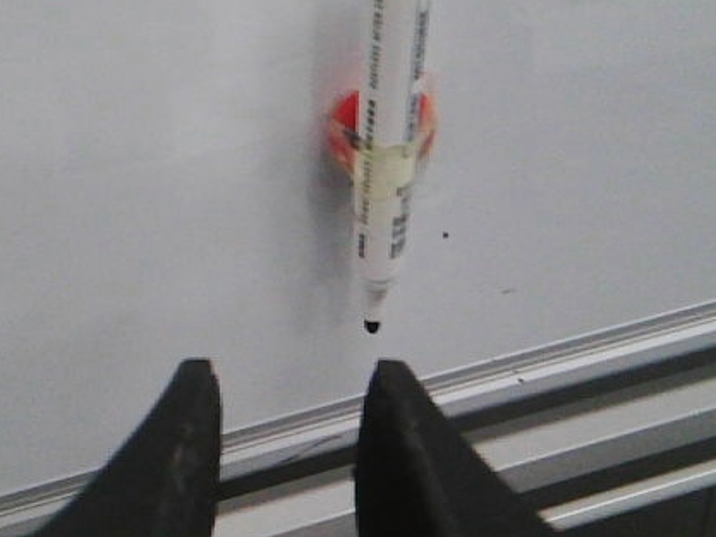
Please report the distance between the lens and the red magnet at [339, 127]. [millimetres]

about 214 mm

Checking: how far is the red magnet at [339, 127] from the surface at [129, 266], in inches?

about 2.9 in

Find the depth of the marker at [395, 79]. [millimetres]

about 192 mm

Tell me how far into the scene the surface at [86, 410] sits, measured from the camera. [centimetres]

about 26.5 cm

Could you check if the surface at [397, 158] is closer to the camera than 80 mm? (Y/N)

N

